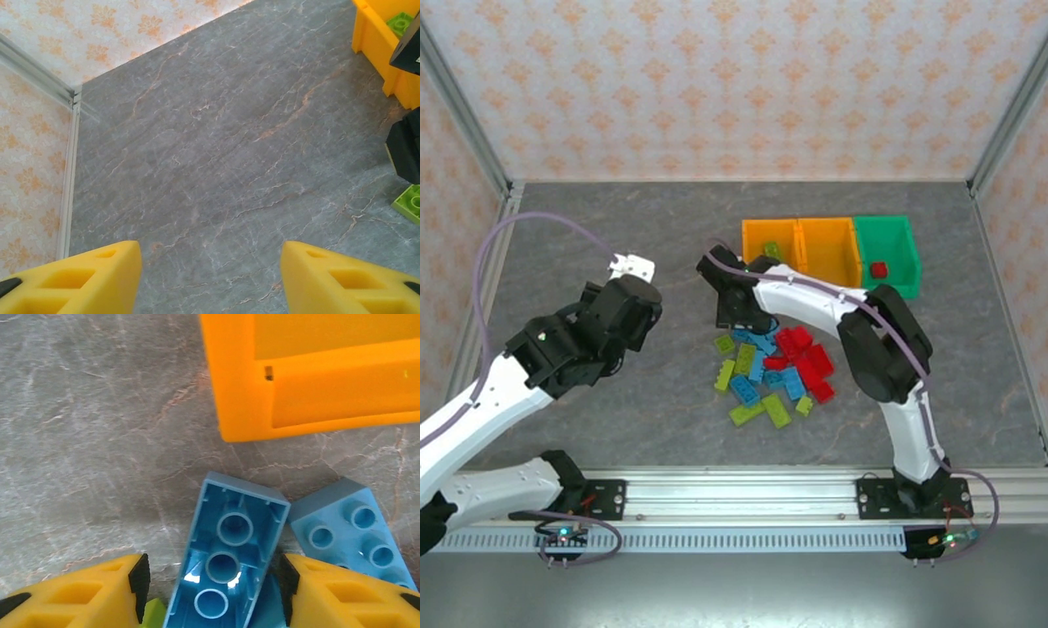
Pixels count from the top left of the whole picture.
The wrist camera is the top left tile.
approach-axis distance from the jaw tips to the lime brick near column 413, row 202	16.2 centimetres
the lime brick near column 413, row 202 lateral position vs fingertips	22.0 centimetres right
